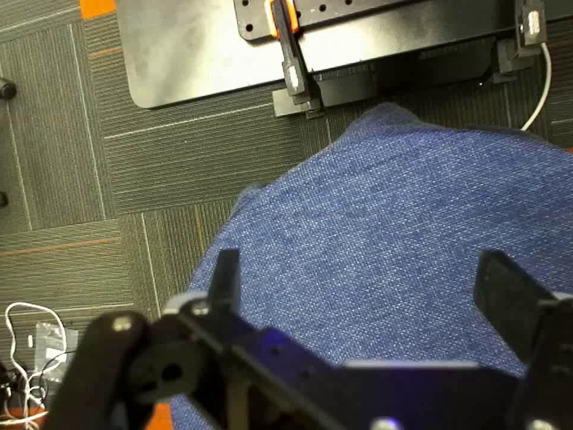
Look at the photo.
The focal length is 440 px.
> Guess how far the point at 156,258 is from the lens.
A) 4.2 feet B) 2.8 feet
A
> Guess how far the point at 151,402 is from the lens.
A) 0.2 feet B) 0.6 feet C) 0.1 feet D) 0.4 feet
D
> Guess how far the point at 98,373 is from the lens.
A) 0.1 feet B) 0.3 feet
B
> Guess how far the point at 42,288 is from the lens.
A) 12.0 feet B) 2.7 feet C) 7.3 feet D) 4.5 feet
D
